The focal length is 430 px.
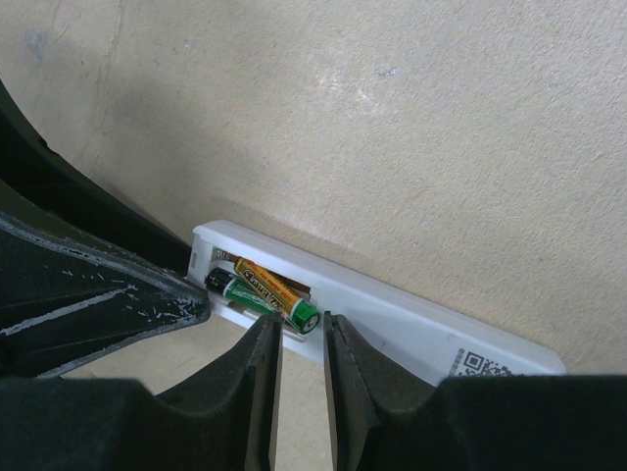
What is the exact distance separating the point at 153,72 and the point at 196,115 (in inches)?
1.21

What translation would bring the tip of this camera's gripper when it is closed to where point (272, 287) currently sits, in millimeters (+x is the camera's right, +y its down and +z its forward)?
(-12, -8, 17)

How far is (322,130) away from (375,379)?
0.112 meters

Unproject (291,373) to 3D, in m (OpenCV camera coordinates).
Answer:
(-0.010, 0.064, 0.197)

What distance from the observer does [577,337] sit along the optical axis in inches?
5.86

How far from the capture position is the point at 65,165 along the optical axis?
0.550ft

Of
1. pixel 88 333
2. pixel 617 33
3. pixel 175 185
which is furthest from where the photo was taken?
pixel 175 185

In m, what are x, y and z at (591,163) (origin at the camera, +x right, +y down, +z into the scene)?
(0.090, -0.023, 0.139)

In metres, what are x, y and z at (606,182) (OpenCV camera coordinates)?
(0.095, -0.017, 0.138)

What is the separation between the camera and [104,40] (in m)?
0.203

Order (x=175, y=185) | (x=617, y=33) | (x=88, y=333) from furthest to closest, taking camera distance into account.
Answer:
(x=175, y=185)
(x=88, y=333)
(x=617, y=33)

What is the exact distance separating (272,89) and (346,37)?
0.036 m

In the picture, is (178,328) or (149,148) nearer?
(178,328)

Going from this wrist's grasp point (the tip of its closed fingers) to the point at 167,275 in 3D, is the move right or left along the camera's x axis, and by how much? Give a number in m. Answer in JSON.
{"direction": "left", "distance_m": 0.052}

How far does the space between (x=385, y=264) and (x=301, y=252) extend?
0.114 ft

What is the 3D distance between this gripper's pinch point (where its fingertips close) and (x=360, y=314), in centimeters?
2.2

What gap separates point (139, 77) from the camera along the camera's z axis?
199 mm

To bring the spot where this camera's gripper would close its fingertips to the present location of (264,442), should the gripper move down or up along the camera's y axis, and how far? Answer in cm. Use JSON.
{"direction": "down", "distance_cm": 2.0}

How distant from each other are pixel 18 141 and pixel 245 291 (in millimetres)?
101

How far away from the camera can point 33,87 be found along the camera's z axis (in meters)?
0.227

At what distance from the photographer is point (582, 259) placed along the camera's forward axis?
0.473 ft

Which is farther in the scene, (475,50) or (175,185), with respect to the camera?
(175,185)

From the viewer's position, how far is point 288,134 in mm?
177

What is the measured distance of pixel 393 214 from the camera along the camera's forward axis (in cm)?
16.6

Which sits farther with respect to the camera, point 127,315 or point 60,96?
point 60,96

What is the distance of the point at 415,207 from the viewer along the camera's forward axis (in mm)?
162

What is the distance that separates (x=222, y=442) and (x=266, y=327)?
7.4 cm
